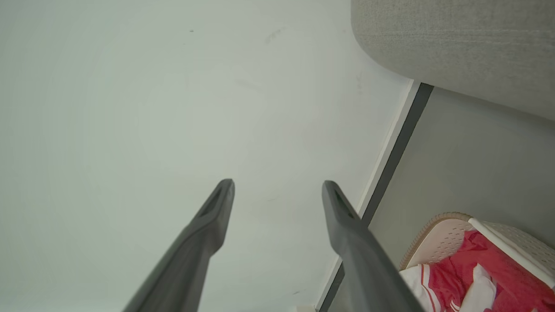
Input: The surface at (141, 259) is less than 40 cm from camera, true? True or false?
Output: False.
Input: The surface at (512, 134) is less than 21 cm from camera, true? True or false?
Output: False.
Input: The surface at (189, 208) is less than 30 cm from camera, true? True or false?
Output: False.
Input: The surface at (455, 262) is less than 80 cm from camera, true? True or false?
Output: True.
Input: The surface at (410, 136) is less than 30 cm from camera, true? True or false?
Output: False.
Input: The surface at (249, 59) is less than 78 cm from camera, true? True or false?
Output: True.
